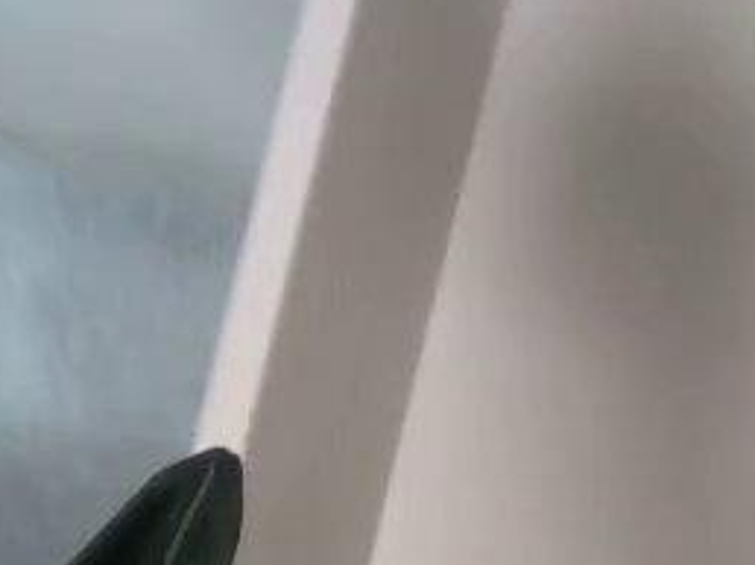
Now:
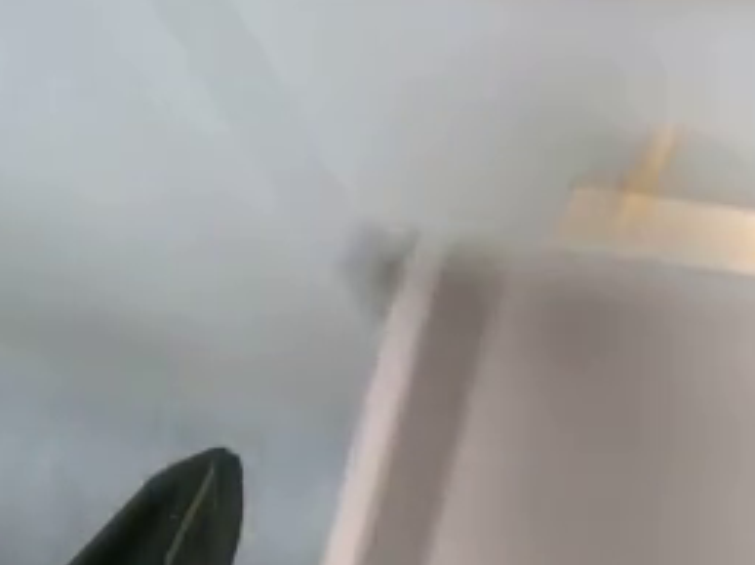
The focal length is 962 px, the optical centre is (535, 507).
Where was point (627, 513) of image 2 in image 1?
[713, 280]
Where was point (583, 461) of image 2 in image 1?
[652, 205]
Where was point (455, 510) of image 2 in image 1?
[469, 278]
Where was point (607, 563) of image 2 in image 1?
[682, 351]
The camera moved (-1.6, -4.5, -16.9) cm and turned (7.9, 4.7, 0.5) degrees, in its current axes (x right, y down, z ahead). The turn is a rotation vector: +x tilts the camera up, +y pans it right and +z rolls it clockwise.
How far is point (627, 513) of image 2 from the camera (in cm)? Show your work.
In image 1: (713, 280)
Lens distortion: small
Without the rotation = (713, 280) rotated by (-7.9, -4.7, -0.5) degrees = (628, 417)
Disparity in y = 417 − 513 = -96 px
Pixels from centre = 417 − 507 = -90 px
Depth = (focal length × move down − pixels from centre × move ahead) / disparity = (962 × (-4.5) − (-90) × (-16.9)) / (-96) = (-4329 − 1521) / (-96) = -5850 / (-96) = 60.9 cm
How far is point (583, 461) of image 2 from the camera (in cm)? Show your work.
In image 1: (652, 205)
Lens distortion: small
Without the rotation = (652, 205) rotated by (-7.9, -4.7, -0.5) degrees = (568, 346)
Disparity in y = 346 − 461 = -115 px
Pixels from centre = 346 − 507 = -161 px
Depth = (focal length × move down − pixels from centre × move ahead) / disparity = (962 × (-4.5) − (-161) × (-16.9)) / (-115) = (-4329 − 2720.9) / (-115) = -7049.9 / (-115) = 61.3 cm
